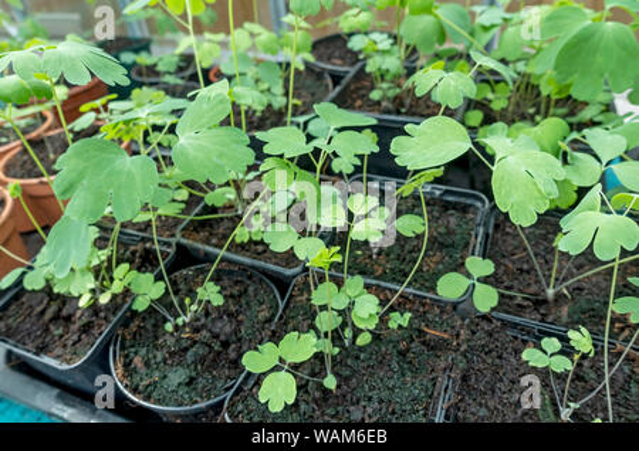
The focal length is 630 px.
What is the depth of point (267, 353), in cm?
27.4
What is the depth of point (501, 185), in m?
0.250
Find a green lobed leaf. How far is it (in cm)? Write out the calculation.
Position in the image: (104, 180)
Edges: (57, 175), (156, 186)
Size in the image = sqrt((156 - 57)^2 + (186 - 175)^2) = 100 px
Actual size ≈ 4.1 cm
Depth = focal length * actual size / size in the image = 630 * 4.1 / 100 = 25.8 cm
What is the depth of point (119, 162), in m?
0.258
